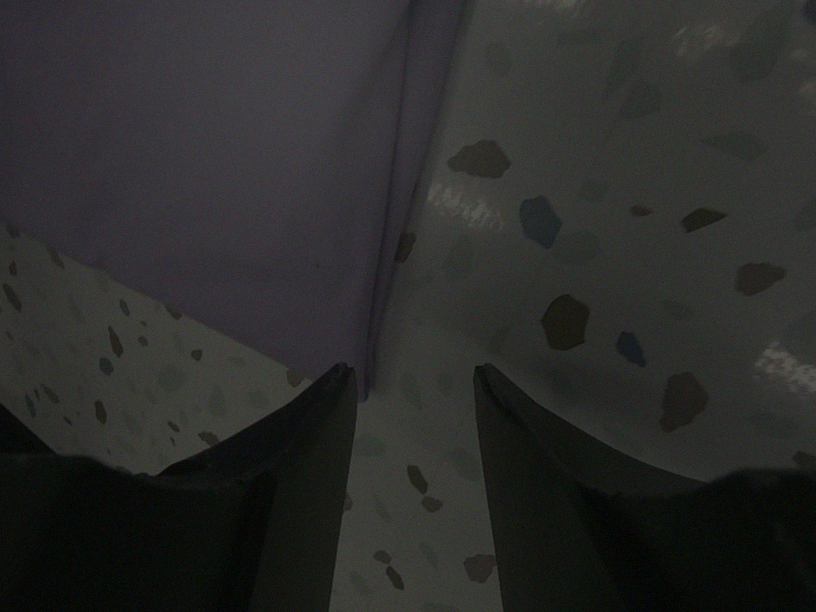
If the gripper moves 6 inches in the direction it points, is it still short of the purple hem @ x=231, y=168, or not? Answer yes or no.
no

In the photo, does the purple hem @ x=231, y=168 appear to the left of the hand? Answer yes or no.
yes

